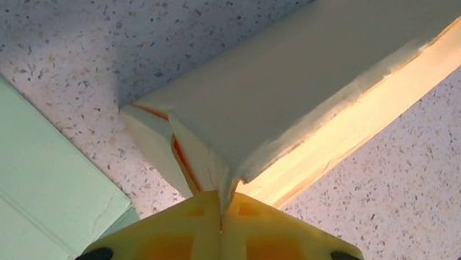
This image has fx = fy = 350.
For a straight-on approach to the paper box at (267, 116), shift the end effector 0.4 in to the right and 1.0 in up.
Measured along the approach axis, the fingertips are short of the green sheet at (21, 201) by 2.3 in.
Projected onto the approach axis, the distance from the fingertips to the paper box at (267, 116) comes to 0.3 in.
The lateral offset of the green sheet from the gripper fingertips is 4.0 in to the left.
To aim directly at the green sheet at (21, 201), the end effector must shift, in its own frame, down.
